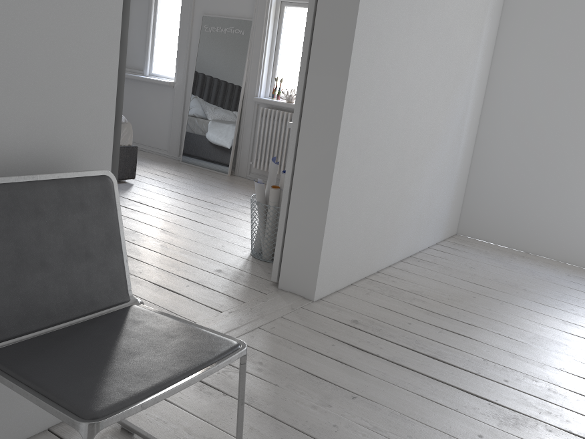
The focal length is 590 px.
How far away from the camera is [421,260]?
4020mm

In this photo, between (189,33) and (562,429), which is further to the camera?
(189,33)

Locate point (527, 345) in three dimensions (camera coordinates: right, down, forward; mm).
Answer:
(1135, 609, 2834)

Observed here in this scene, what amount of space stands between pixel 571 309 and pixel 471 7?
2.05 m

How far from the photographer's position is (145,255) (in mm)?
3366

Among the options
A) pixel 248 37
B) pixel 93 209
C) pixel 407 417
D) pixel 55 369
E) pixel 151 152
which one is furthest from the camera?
pixel 151 152

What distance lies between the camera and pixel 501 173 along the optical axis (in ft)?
15.2

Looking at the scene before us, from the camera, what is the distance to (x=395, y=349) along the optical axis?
8.55ft

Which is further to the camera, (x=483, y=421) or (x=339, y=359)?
(x=339, y=359)

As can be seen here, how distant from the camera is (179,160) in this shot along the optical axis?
6.48m

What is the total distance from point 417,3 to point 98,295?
2428 millimetres

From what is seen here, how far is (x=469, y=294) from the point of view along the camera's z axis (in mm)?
3461

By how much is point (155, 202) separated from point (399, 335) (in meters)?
2.47

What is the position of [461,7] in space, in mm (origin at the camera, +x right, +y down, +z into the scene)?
(1082, -1363, 3740)

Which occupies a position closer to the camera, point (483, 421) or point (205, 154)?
point (483, 421)

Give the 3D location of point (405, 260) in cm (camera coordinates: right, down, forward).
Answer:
(76, 27, 396)

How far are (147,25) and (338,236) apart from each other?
4.64 meters

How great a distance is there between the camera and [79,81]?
5.16 feet

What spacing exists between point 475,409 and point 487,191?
2827 mm

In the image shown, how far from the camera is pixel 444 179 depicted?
14.1 feet

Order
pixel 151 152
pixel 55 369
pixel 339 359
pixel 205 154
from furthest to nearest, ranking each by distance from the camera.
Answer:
pixel 151 152 > pixel 205 154 > pixel 339 359 > pixel 55 369

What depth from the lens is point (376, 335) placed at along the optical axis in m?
2.72

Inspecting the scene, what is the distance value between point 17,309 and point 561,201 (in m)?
4.06
